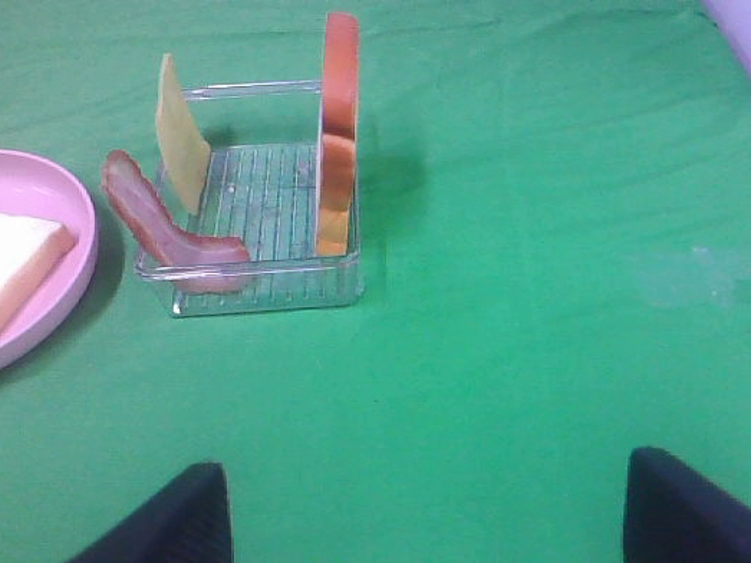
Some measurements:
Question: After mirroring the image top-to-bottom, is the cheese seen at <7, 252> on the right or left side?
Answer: left

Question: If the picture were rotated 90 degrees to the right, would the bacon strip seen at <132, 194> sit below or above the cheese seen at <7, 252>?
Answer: below

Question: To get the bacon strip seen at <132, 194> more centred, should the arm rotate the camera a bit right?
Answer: no

